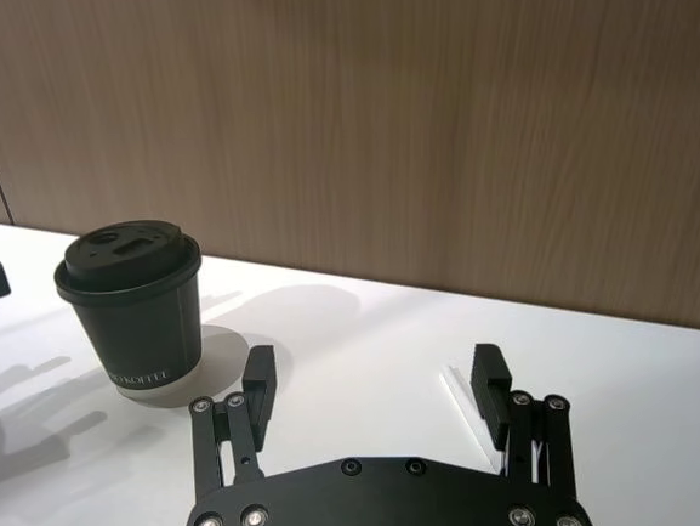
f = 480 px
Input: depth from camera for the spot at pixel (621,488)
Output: Approx. 270 mm
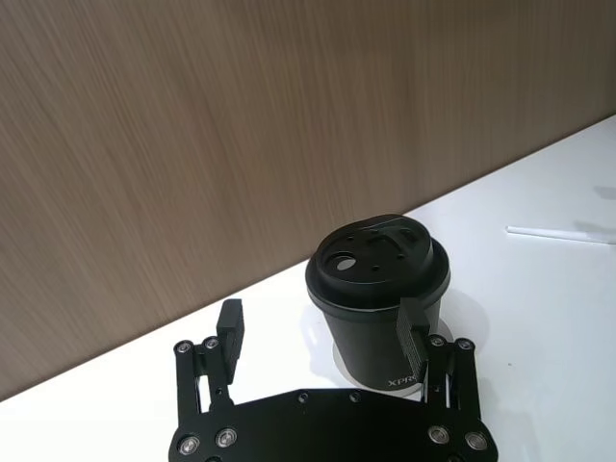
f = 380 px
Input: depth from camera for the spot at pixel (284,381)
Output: Approx. 296 mm
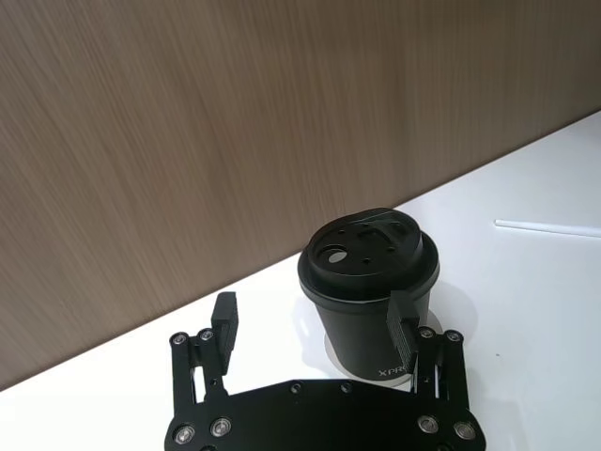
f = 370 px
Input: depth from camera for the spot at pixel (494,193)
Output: Approx. 451 mm
